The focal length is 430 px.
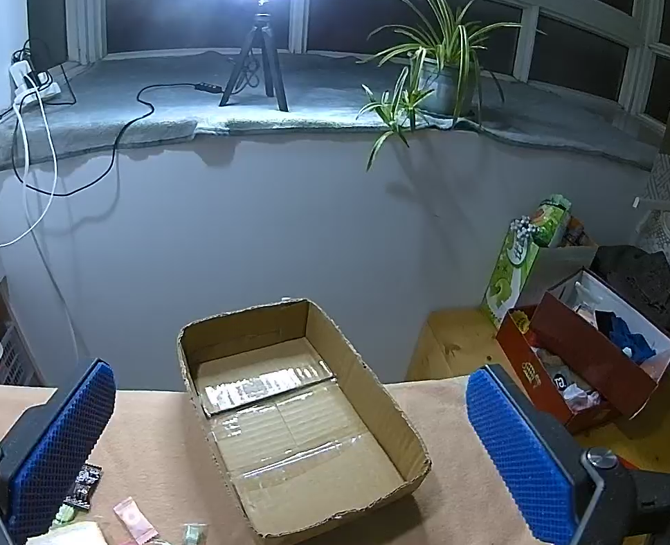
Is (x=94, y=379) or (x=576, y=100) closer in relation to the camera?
(x=94, y=379)

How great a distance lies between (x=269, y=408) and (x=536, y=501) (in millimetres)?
392

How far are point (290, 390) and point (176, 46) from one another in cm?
124.6

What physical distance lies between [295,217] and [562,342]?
1.913 ft

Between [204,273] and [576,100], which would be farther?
[576,100]

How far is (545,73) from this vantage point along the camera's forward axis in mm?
1475

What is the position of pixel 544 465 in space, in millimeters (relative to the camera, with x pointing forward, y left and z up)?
(77, -46, -42)

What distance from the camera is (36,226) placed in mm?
676

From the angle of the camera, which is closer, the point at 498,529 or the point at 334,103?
the point at 498,529

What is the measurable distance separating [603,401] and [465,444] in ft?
1.558

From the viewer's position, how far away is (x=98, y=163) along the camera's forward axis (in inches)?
25.09

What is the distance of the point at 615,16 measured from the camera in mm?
1317

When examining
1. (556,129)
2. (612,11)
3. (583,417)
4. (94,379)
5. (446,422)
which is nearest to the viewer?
(94,379)

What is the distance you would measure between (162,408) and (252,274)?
43.9 cm

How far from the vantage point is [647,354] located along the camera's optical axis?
71.5 cm

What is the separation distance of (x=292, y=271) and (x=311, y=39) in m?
0.901

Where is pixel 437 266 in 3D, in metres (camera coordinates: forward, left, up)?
(0.919, -0.224, 0.012)

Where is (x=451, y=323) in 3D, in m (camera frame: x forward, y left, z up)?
(0.967, -0.273, -0.120)

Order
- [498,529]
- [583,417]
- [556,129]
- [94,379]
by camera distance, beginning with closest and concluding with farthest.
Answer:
[94,379] < [498,529] < [583,417] < [556,129]

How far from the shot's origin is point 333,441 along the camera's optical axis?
16.36 inches

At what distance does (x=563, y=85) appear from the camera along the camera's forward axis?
1.523m

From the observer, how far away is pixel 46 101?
2.237 feet

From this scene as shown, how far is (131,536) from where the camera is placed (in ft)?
0.979
